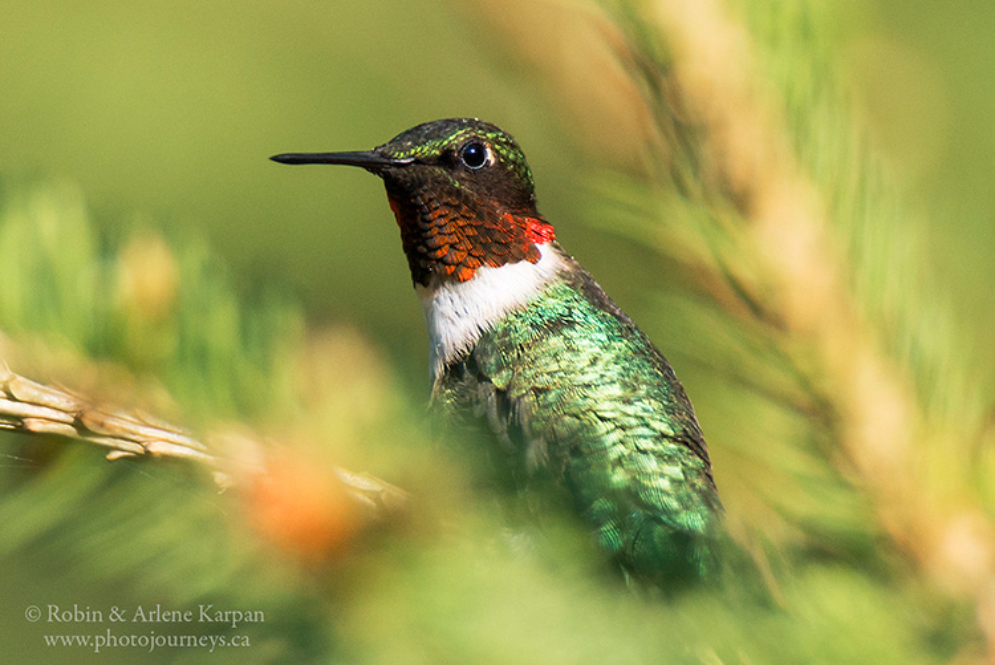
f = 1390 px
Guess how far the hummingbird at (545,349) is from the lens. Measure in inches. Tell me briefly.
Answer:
About 6.1 inches.
